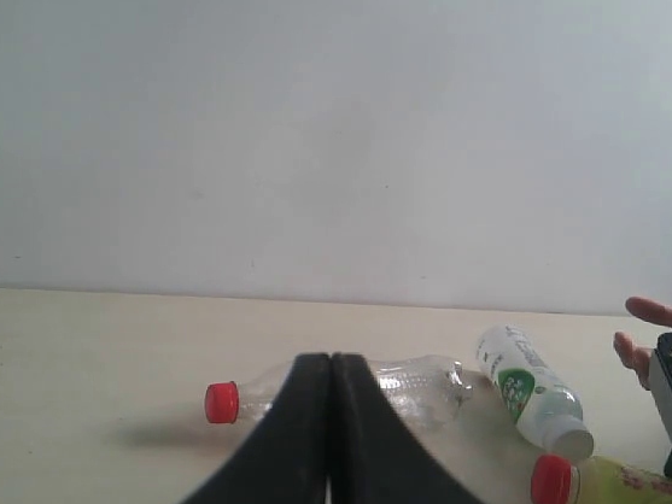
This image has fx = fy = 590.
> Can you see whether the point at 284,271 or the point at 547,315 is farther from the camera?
the point at 547,315
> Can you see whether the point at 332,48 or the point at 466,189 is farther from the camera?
the point at 466,189
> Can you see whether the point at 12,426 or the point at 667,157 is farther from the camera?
the point at 667,157
